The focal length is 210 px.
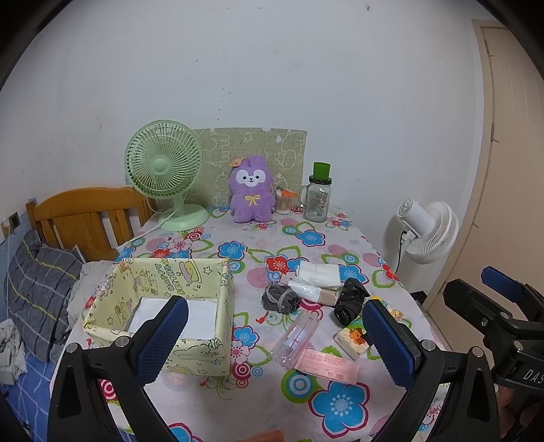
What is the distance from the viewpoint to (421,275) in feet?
3.640

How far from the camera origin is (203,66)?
0.488 metres

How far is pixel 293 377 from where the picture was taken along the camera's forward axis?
246 mm

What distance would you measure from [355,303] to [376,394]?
0.539 ft

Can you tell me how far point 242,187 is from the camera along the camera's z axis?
2.043 feet

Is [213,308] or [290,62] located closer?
[213,308]

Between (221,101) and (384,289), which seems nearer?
(384,289)

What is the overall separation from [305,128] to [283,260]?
1.539 ft

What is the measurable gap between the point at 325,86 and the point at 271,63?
7.86 inches

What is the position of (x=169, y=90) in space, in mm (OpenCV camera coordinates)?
(-356, -500, 514)

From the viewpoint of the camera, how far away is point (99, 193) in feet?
2.012

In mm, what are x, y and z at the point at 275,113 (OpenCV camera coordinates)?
(4, -417, 612)

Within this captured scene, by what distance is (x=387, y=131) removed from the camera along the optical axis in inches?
26.19

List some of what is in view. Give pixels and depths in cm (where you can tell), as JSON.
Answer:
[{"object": "open box", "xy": [223, 296], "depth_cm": 25.3}, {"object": "clear tube", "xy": [295, 337]}, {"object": "purple plush", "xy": [251, 189], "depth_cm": 62.0}, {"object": "glass jar", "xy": [318, 196]}]

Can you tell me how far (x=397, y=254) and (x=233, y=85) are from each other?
1.088 meters

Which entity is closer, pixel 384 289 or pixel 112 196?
pixel 384 289

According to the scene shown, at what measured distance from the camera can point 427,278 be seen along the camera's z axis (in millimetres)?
1134

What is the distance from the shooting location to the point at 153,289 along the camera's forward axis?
323 mm
